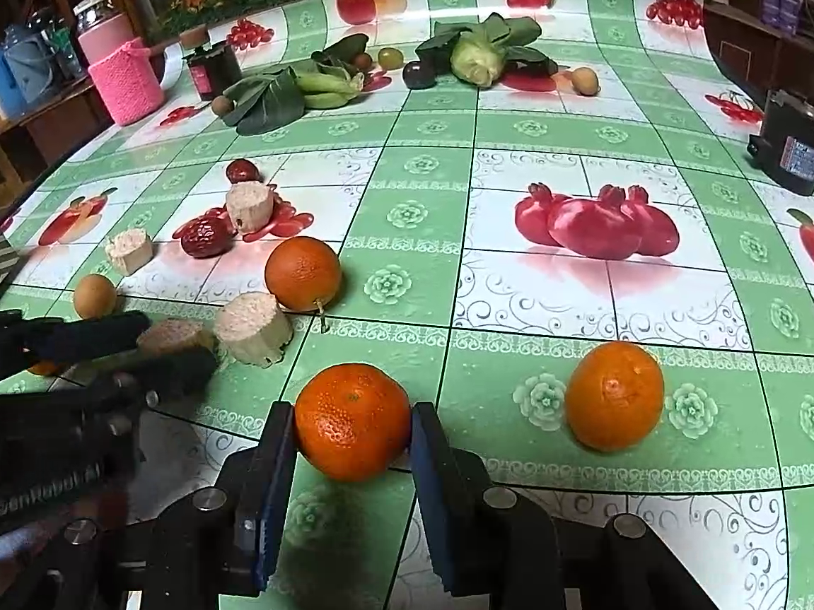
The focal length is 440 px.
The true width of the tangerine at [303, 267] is 3 cm.
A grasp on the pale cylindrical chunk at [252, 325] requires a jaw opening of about 3 cm.
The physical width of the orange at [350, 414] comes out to 3 cm.
